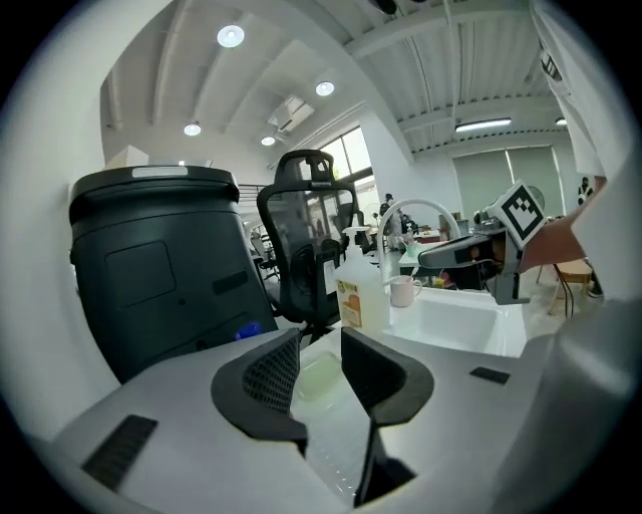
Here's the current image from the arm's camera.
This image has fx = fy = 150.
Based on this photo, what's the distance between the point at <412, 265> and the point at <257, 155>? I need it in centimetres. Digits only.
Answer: 779.0
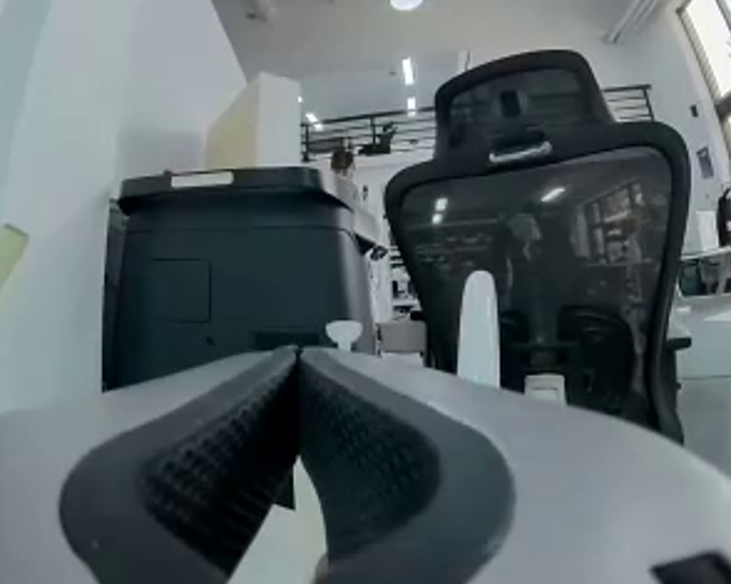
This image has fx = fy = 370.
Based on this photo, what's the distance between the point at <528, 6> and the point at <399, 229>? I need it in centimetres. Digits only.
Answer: 752.3
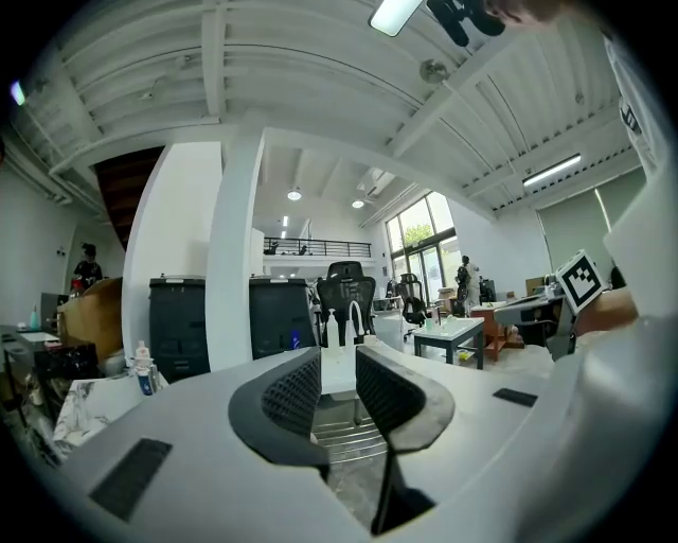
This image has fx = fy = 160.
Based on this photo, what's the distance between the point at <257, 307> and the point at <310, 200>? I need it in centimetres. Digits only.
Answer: 746.2
